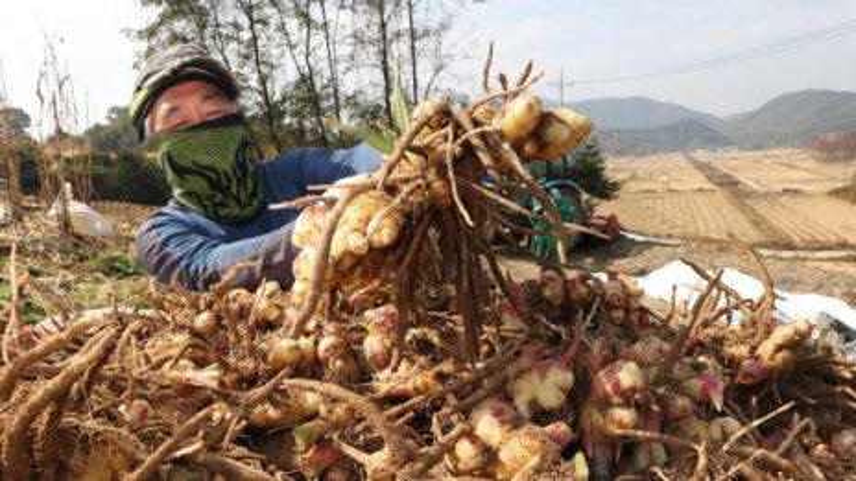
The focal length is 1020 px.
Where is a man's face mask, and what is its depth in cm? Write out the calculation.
Position in the image: (211, 168)
Endpoints: (159, 133), (259, 209)
Span in pixels = √((259 - 159)² + (209 - 133)²) = 126 px
True span ≈ 28.4 cm
Depth = focal length × true span / span in pixels = 1020 × 28.4 / 126 = 229.9 cm
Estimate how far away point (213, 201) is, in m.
2.372
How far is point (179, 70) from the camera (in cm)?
227.7
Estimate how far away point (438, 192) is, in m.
1.454
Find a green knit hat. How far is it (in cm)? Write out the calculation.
Position in the image: (174, 74)
Endpoints: (128, 107), (216, 59)
Span in pixels = √((216 - 128)² + (107 - 59)²) = 100 px
True span ≈ 22.6 cm
Depth = focal length × true span / span in pixels = 1020 × 22.6 / 100 = 230.5 cm
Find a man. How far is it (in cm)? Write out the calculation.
Position in the image: (220, 177)
Endpoints: (165, 52), (268, 279)
Span in pixels = √((268 - 165)² + (279 - 52)²) = 249 px
True span ≈ 56.2 cm
Depth = focal length × true span / span in pixels = 1020 × 56.2 / 249 = 230.2 cm
